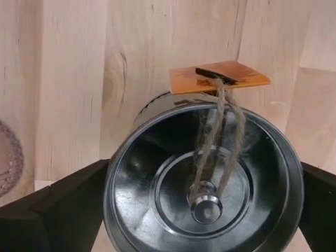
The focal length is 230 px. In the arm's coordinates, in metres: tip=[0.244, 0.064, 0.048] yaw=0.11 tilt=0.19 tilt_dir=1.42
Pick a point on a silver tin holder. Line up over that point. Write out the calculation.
Silver tin holder: pixel (204, 187)
Spot straight below the gripper: (197, 166)
Offset right in the picture ~ 0.000 m
Offset up in the picture ~ -0.001 m
Picture right, in the arm's axes = (cos(yaw), sin(yaw)) = (cos(0.11), sin(0.11)) = (0.994, 0.110)
Picture up, in the arm's axes = (-sin(yaw), cos(yaw)) = (-0.110, 0.994)
Move = offset right * picture right + offset up * picture up = 0.000 * (0.994, 0.110) + (-0.001) * (-0.110, 0.994) = (0.000, -0.001) m
New position = tip + move = (0.244, 0.064) + (0.000, -0.001) = (0.244, 0.063) m
Length of the move = sqrt(0.000**2 + (-0.001)**2) = 0.001 m
Lined up before the move (within 0.02 m)? 0.001 < 0.02, so yes
